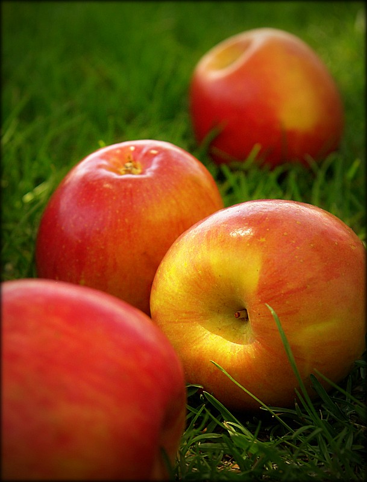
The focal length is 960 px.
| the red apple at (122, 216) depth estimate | 0.36 m |
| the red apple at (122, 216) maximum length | 0.07 m |
